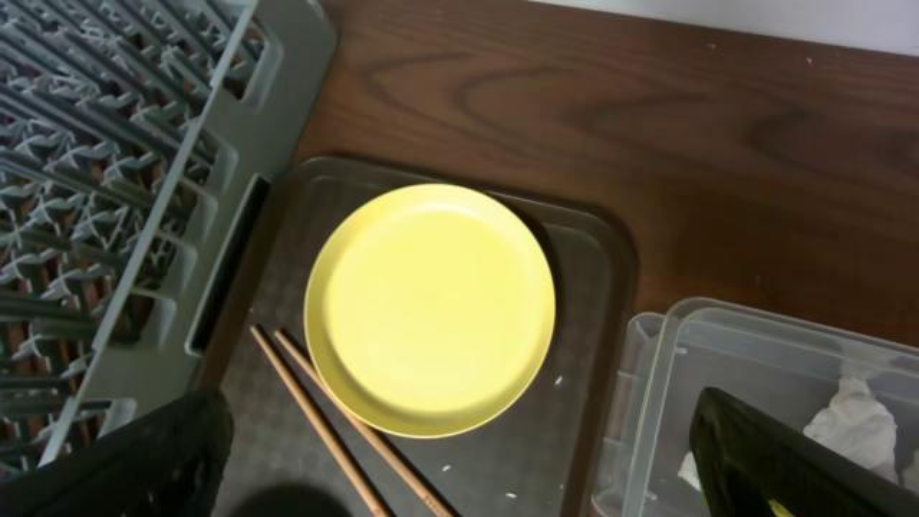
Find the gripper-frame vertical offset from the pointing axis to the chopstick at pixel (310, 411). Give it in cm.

down: 17.8cm

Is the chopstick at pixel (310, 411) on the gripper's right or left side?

left

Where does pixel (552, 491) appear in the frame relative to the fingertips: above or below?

below

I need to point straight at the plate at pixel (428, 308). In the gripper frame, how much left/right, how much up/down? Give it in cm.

left: 2.2cm / down: 11.2cm

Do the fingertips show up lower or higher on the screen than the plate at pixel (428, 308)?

lower

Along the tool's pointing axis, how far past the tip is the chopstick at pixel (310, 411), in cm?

19.4cm

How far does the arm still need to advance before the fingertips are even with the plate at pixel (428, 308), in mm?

235mm

